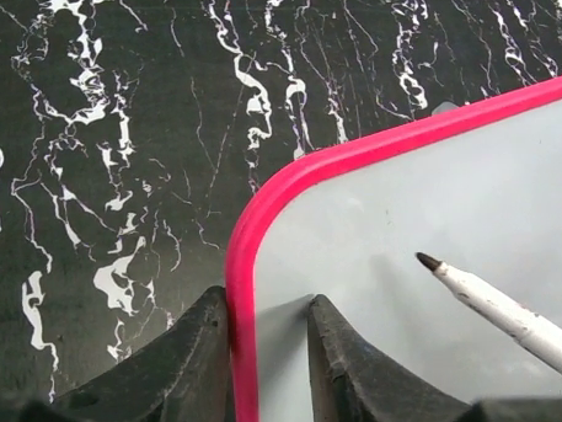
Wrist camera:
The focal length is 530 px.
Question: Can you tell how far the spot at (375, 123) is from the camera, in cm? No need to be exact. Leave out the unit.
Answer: 50

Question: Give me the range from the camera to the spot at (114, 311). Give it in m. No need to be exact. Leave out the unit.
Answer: 0.36

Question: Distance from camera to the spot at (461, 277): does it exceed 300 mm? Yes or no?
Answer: no

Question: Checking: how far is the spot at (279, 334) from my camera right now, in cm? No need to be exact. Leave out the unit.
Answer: 15

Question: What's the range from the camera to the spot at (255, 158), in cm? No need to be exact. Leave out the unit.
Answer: 45

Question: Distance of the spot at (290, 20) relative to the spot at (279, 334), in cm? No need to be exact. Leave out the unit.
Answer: 43

